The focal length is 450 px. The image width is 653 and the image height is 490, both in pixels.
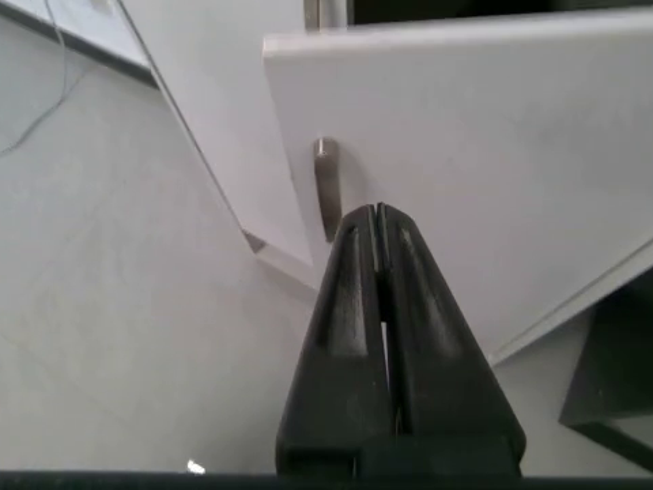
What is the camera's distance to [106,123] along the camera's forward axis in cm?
135.3

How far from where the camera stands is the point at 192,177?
1222 mm

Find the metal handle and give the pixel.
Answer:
(324, 184)

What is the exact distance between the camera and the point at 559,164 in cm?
29.6

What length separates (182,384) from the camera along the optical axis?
38.76 inches

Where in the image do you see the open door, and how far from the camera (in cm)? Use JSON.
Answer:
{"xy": [525, 162], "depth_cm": 30.6}

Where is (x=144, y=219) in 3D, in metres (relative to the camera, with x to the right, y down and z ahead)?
(-0.477, -0.067, 1.184)

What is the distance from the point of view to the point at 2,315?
3.676 feet

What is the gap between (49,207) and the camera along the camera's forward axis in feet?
4.102

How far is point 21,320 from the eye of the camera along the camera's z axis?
110.6 cm

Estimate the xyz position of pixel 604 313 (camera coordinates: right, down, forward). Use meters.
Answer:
(0.550, 0.136, 0.849)

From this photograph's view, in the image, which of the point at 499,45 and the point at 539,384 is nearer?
the point at 499,45

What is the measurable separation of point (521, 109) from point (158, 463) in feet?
3.160

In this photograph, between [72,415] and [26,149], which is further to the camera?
[26,149]

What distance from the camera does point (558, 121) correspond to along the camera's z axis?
0.875ft

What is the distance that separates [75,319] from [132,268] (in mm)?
174

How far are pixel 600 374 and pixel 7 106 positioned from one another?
70.37 inches

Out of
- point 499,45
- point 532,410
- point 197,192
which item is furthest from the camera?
point 197,192

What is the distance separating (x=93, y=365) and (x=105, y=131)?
700 millimetres
